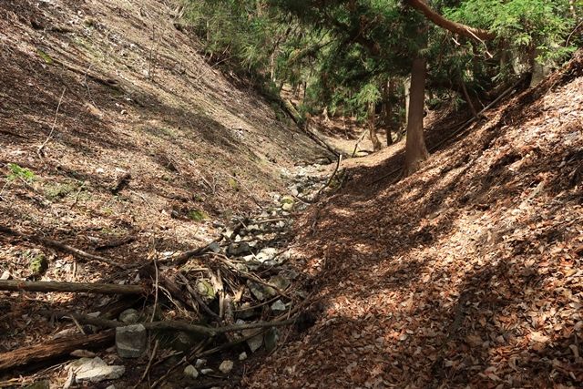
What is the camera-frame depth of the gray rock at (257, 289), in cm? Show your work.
Opposite edges: (248, 281), (264, 299)
True span across the line of sight ≈ 38.7 cm
Apparent span = sqrt((264 - 248)^2 + (299 - 281)^2) = 24 px
Focal length ≈ 370 px
Distance from the camera = focal length * true span / apparent span = 370 * 38.7 / 24 = 596.6 cm
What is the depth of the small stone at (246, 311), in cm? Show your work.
Opposite edges: (236, 312), (254, 312)
True span across the line of sight ≈ 26.1 cm
Apparent span = 254 - 236 = 18 px
Distance from the camera = focal length * true span / apparent span = 370 * 26.1 / 18 = 536.5 cm
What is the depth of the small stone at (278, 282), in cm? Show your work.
Opposite edges: (269, 281), (290, 281)
True span across the line of sight ≈ 35.0 cm
Apparent span = 290 - 269 = 21 px
Distance from the camera = focal length * true span / apparent span = 370 * 35.0 / 21 = 616.7 cm
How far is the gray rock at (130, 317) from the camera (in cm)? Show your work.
Opposite edges: (119, 316), (139, 316)
True span across the line of sight ≈ 27.5 cm
Apparent span = 139 - 119 = 20 px
Distance from the camera = focal length * true span / apparent span = 370 * 27.5 / 20 = 508.8 cm
